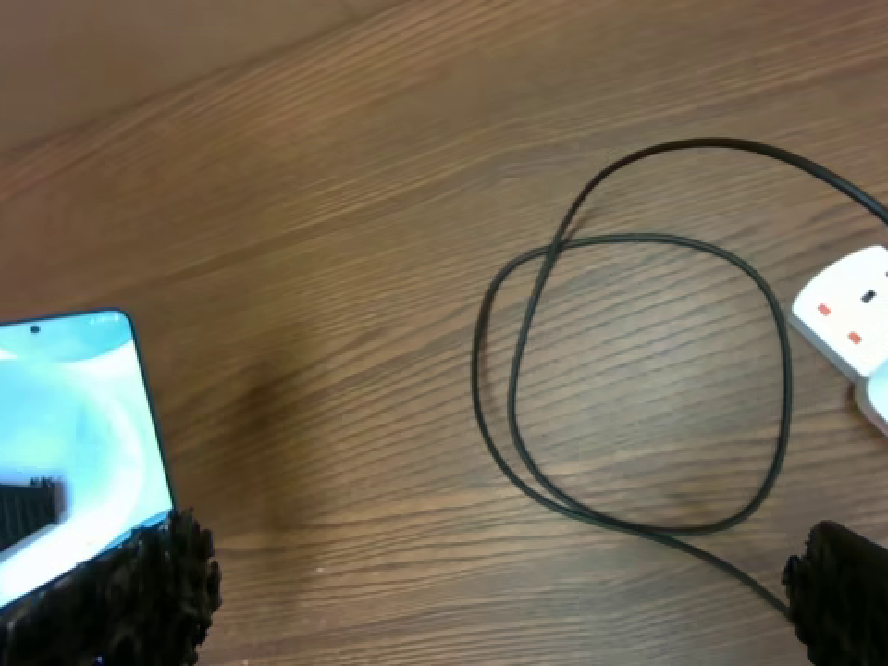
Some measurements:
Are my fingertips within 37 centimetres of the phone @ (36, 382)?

yes

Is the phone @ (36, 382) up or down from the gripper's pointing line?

down

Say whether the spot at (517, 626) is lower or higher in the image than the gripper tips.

lower

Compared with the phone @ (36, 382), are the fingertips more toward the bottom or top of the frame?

bottom

